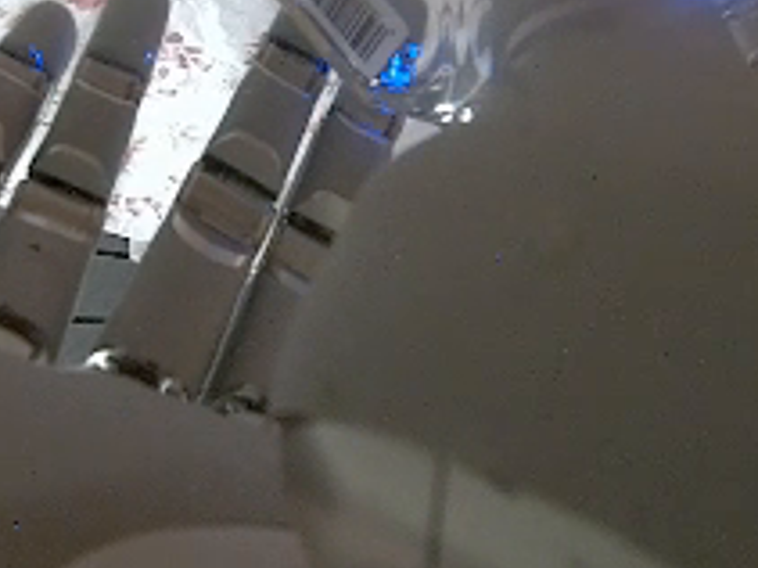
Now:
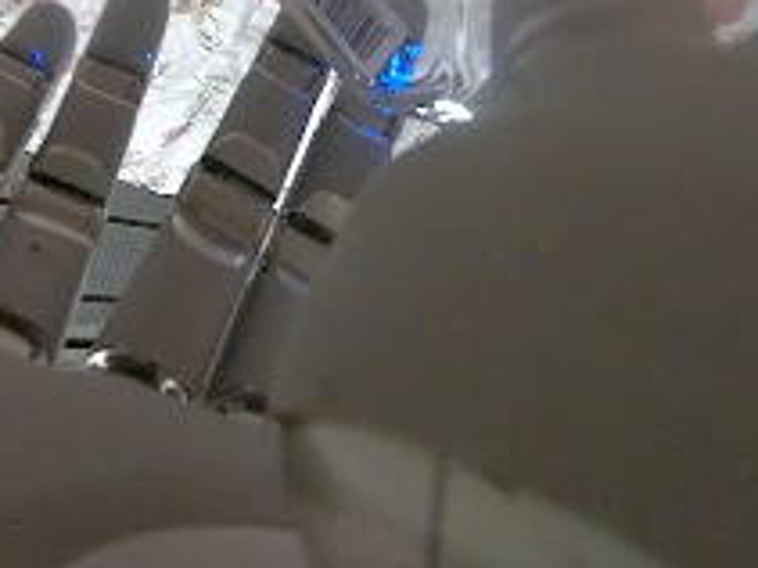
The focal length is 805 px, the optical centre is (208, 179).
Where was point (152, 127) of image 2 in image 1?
out of view
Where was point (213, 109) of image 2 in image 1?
hidden
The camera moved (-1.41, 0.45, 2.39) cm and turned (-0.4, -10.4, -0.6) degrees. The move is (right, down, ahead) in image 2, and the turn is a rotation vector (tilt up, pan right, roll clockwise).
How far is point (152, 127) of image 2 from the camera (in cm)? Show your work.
Same point in image 1: out of view, so can't triangulate
Depth by eye ≈ 85.8 cm
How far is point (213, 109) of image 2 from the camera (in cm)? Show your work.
Same point in image 1: hidden, so can't triangulate
Depth by eye ≈ 84.8 cm
